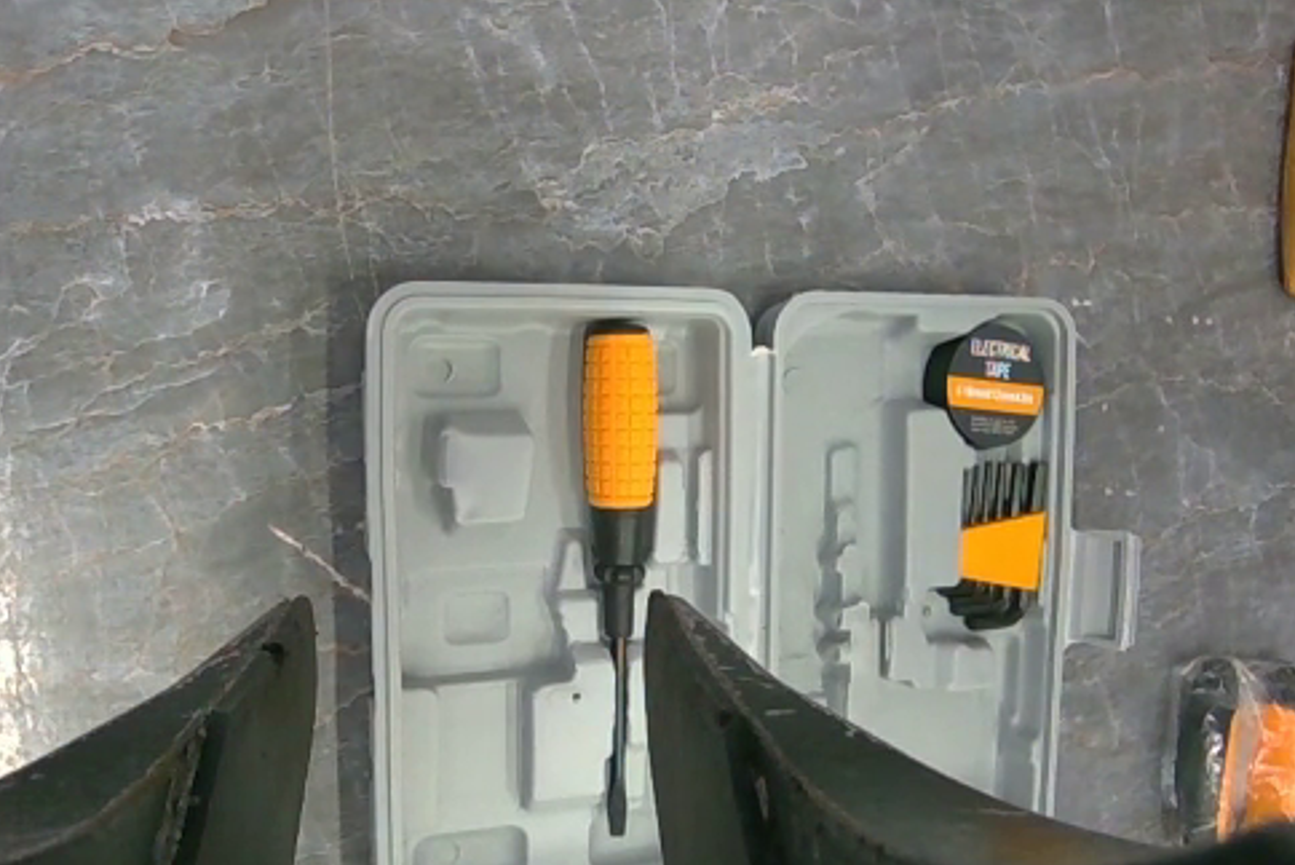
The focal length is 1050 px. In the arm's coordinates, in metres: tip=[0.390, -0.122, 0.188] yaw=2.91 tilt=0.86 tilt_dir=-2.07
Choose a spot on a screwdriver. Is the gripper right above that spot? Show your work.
Screwdriver: at (622, 384)
Going straight down, the gripper lands at: (317, 533)
Error right in the image ≈ 0.088 m
Error up in the image ≈ 0.044 m
Image right, in the arm's axes = (cos(yaw), sin(yaw)) = (cos(2.91), sin(2.91)) = (-0.973, 0.230)
Image up, in the arm's axes = (-sin(yaw), cos(yaw)) = (-0.230, -0.973)
Move = error right * image right + error up * image up = 0.088 * (-0.973, 0.230) + 0.044 * (-0.230, -0.973) = (-0.096, -0.023) m
New position = tip + move = (0.390, -0.122) + (-0.096, -0.023) = (0.294, -0.145) m
Length of the move = sqrt((-0.096)^2 + (-0.023)^2) = 0.099 m
Lined up (within 0.02 m)? 0.099 >= 0.02, so no
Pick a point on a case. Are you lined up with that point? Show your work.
Case: at (812, 478)
Going straight down, the gripper lands at: (317, 533)
Error right in the image ≈ 0.167 m
Error up in the image ≈ 0.015 m
Image right, in the arm's axes = (cos(yaw), sin(yaw)) = (cos(2.91), sin(2.91)) = (-0.973, 0.230)
Image up, in the arm's axes = (-sin(yaw), cos(yaw)) = (-0.230, -0.973)
Move = error right * image right + error up * image up = 0.167 * (-0.973, 0.230) + 0.015 * (-0.230, -0.973) = (-0.166, 0.024) m
New position = tip + move = (0.390, -0.122) + (-0.166, 0.024) = (0.224, -0.098) m
Length of the move = sqrt((-0.166)^2 + 0.024^2) = 0.168 m
Lined up (within 0.02 m)? 0.168 >= 0.02, so no
